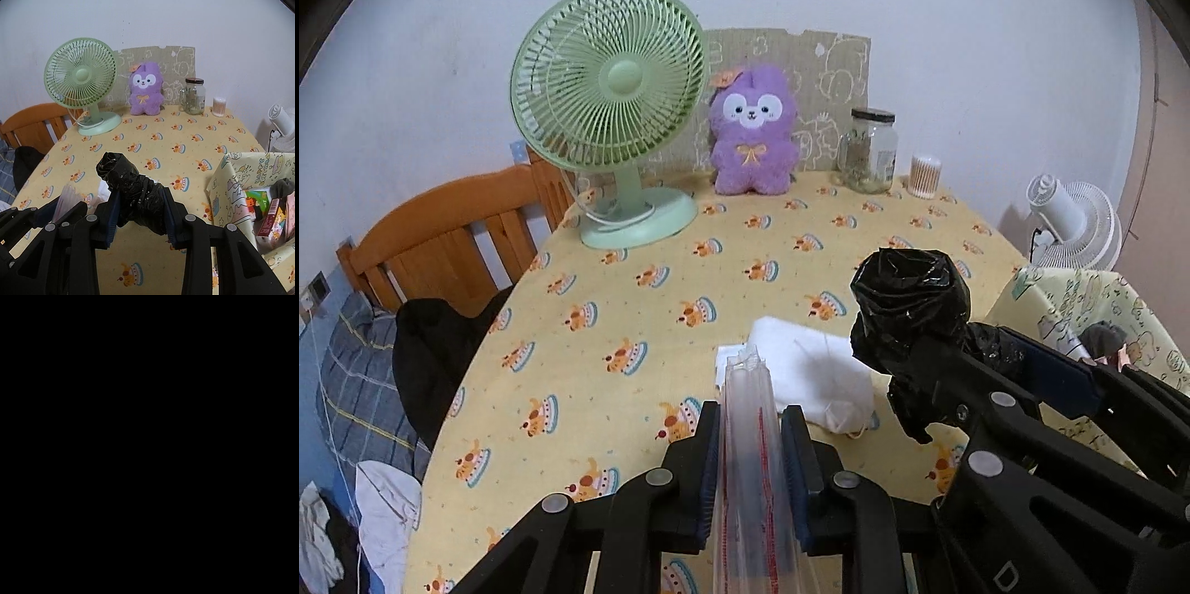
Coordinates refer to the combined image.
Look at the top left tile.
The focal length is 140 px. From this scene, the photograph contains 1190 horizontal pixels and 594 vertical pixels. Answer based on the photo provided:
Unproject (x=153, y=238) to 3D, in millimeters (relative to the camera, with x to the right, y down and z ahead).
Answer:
(10, 136, 179)

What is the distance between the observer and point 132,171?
113 millimetres

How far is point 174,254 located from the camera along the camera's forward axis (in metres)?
0.154

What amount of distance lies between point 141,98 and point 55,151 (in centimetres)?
36.5

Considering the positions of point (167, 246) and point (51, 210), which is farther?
point (167, 246)

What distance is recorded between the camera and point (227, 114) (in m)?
0.526

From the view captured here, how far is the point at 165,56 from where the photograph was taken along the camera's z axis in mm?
498

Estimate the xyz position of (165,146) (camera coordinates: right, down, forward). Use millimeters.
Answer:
(46, -2, 365)

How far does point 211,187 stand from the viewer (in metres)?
0.206

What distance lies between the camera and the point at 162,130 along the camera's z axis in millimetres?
433

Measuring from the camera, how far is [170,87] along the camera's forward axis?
22.89 inches

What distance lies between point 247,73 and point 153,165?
649 millimetres

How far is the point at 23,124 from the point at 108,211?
1.018 metres

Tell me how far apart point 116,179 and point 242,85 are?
0.727 metres

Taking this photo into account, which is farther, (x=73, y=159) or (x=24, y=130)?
(x=24, y=130)

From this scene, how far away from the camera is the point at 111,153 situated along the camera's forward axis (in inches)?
4.57

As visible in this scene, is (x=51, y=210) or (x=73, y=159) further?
(x=73, y=159)
